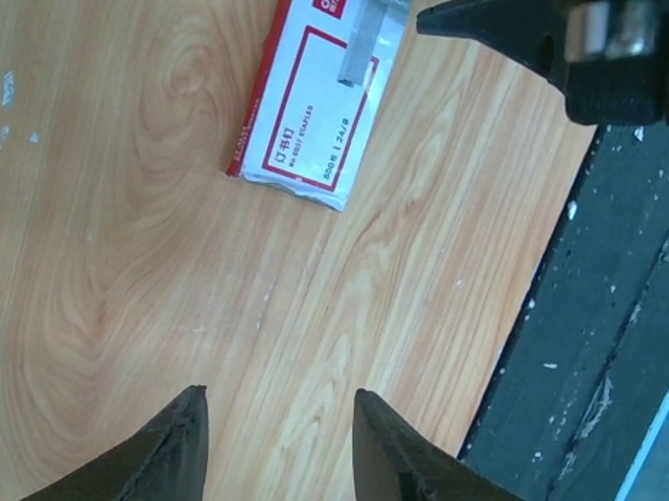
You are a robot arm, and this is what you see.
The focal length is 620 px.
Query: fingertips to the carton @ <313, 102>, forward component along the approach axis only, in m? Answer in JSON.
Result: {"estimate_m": 0.090}
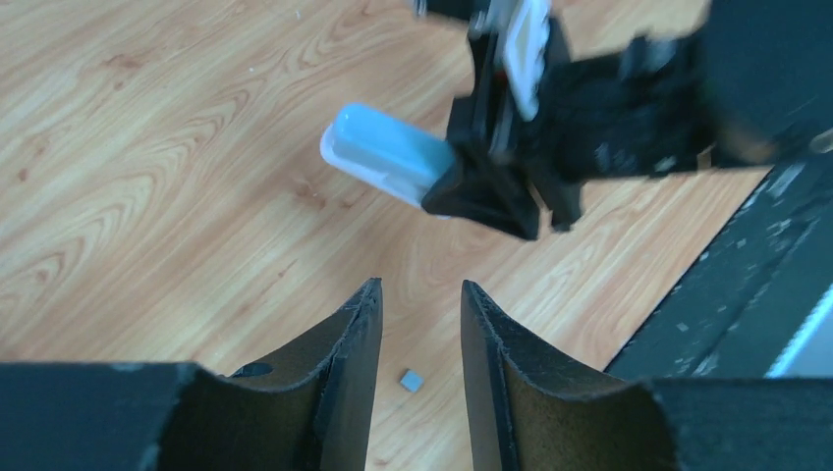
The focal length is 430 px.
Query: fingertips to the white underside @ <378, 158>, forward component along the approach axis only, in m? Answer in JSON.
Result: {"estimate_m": 0.114}
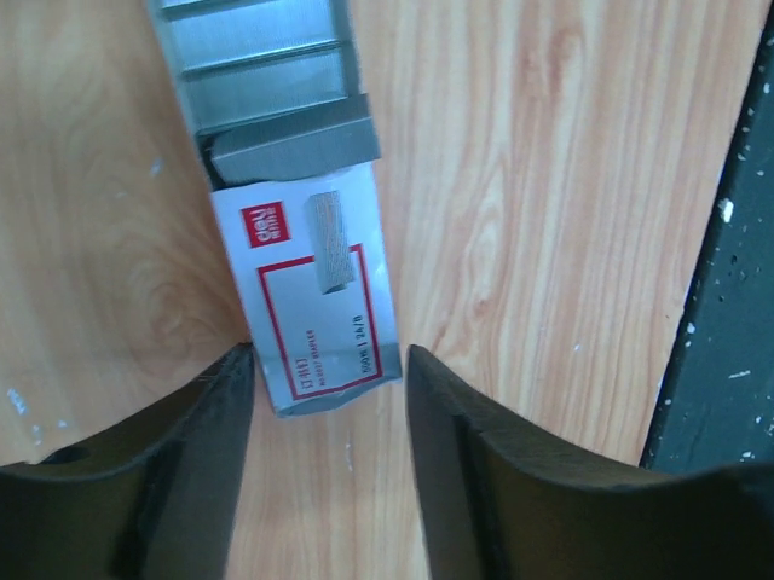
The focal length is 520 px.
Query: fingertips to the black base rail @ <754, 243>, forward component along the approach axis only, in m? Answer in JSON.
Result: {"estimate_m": 0.038}
